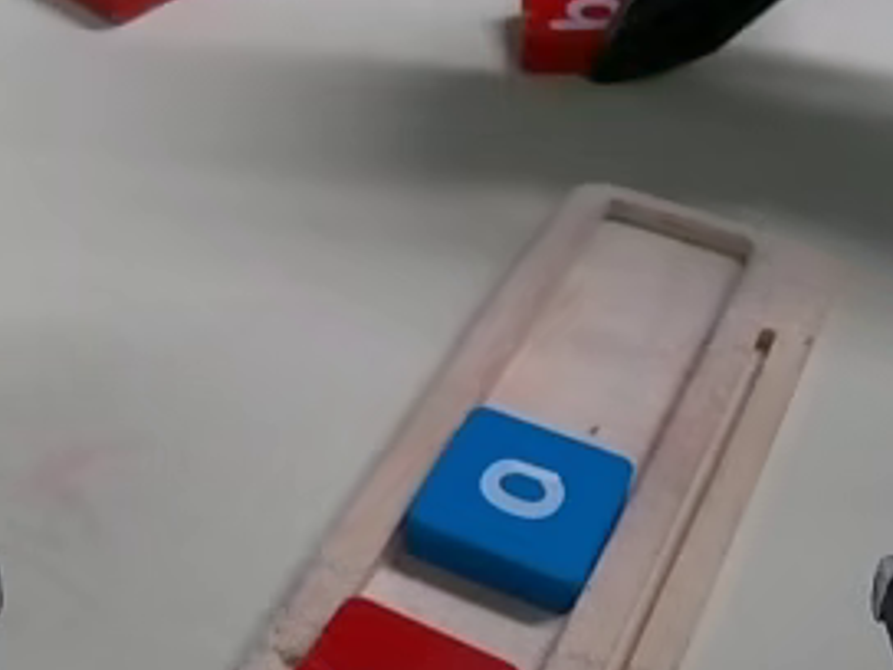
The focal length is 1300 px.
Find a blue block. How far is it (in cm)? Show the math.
Position in the image: (513, 510)
Edge pixels: (427, 473), (605, 540)
Size in the image = √((605 − 427)² + (540 − 473)²) = 190 px
Real size ≈ 3.4 cm
Depth = focal length × real size / size in the image = 1300 × 3.4 / 190 = 23.3 cm
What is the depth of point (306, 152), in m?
0.32
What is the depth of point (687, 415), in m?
0.26
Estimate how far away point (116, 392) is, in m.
0.26
